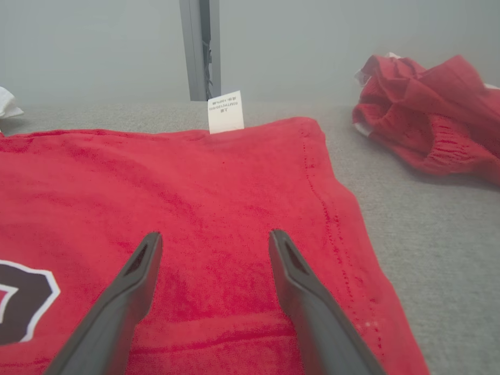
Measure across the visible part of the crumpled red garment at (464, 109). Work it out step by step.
Actual size ≈ 5.9 cm
Opposite edges: (449, 174), (474, 69)
Size in the image = √((474 − 449)² + (174 − 69)²) = 108 px
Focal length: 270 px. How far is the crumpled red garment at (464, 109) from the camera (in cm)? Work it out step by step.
Depth = focal length × actual size / size in the image = 270 × 5.9 / 108 = 14.8 cm
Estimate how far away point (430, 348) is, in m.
0.096
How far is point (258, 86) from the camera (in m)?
0.550
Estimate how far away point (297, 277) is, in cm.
8.3
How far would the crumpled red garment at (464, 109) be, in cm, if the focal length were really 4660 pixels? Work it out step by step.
Depth = focal length × actual size / size in the image = 4660 × 5.9 / 108 = 254.6 cm
